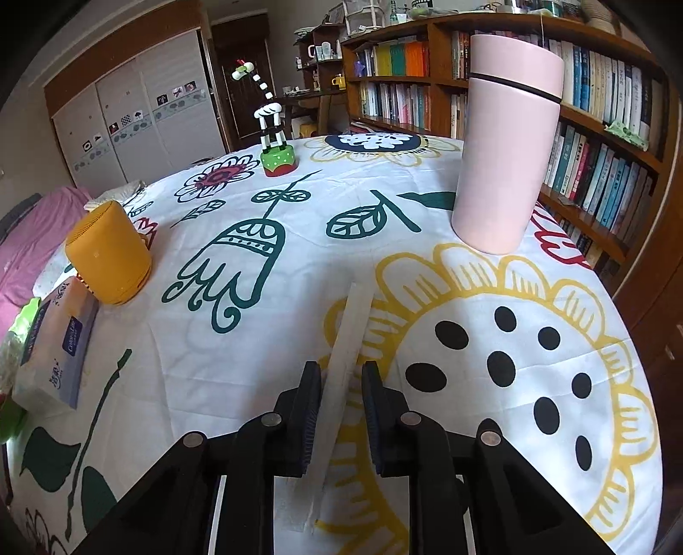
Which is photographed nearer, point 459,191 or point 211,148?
point 459,191

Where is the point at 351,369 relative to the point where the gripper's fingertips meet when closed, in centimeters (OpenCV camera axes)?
(0.3, -0.2, 0.1)

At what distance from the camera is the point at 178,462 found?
0.167 feet

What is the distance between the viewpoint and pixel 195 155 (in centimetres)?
256.3

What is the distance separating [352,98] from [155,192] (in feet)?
4.50

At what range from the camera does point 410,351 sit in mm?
133

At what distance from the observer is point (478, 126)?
0.12m

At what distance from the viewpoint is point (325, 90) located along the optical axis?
1368mm

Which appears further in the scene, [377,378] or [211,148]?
[211,148]

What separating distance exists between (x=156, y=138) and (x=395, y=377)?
147.02 inches

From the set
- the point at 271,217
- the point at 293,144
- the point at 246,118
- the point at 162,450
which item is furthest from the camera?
the point at 246,118

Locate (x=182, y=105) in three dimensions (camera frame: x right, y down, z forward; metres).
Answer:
(-1.951, -2.360, 2.057)

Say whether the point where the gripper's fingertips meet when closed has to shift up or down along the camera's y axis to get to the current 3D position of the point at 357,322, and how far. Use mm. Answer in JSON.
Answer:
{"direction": "up", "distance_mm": 24}

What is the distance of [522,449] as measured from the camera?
0.09 m

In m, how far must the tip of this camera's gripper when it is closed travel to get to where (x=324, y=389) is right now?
0.01

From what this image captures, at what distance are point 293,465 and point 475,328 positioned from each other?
12.0 cm

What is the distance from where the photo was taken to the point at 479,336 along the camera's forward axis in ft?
0.44

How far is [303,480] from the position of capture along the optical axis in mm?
96

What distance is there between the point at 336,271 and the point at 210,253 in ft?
0.39

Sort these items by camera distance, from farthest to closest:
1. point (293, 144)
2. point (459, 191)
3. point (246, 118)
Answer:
point (246, 118) → point (293, 144) → point (459, 191)

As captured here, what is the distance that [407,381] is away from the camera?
0.403 ft

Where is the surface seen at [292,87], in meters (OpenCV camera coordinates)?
(-0.707, -2.935, 2.691)

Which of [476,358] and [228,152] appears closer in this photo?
[476,358]

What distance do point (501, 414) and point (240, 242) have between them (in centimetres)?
22.6

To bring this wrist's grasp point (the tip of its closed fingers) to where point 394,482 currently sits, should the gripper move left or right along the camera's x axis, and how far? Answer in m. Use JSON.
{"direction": "right", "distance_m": 0.021}

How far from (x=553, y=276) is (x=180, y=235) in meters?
0.35

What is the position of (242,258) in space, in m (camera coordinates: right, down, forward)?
(-0.080, -0.034, 0.197)
